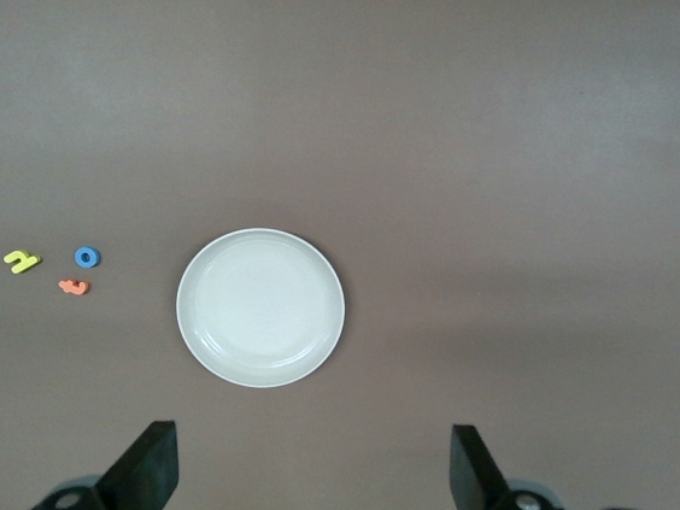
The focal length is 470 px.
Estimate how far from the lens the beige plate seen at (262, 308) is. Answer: 575 millimetres
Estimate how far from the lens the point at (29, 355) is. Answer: 586 millimetres
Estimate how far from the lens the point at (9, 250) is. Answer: 560 millimetres
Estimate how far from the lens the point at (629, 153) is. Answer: 555 millimetres
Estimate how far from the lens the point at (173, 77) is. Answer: 528 millimetres
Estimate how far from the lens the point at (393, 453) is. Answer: 622 millimetres
